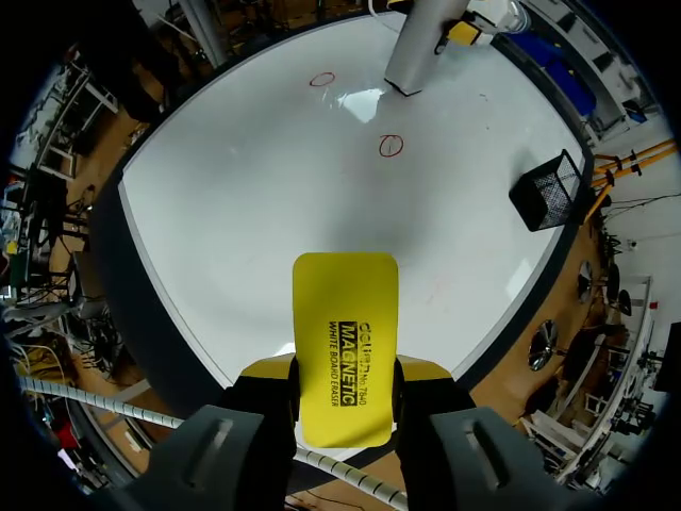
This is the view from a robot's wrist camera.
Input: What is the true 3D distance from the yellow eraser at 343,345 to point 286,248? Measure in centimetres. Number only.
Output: 15.9
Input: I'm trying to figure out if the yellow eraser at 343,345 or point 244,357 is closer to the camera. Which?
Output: yellow eraser at 343,345
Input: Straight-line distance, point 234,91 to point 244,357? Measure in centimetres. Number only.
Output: 37.8
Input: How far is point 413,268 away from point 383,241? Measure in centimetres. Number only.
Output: 4.4
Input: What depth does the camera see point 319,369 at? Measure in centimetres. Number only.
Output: 9.3
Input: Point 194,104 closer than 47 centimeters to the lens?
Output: Yes.
